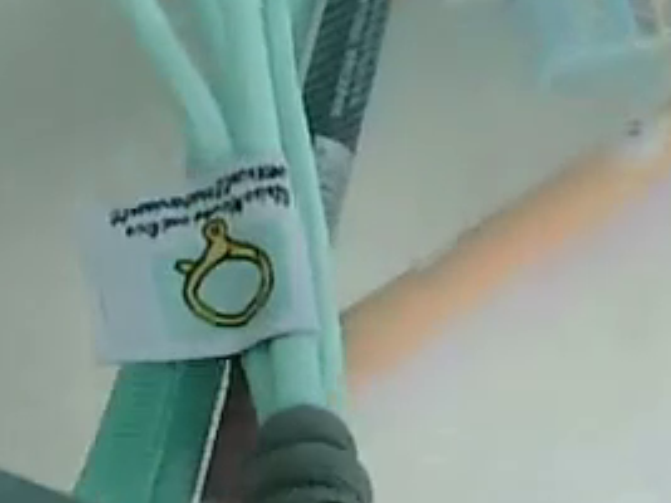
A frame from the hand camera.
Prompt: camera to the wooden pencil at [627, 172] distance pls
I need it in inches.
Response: ~9.3 in.

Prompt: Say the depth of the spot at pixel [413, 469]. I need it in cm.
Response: ~24.7 cm.

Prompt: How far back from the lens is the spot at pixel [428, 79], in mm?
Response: ~235 mm.

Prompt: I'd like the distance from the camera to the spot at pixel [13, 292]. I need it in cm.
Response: ~23.7 cm.

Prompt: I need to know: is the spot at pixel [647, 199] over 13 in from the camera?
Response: Nope.

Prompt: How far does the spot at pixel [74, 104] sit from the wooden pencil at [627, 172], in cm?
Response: ~11.3 cm.

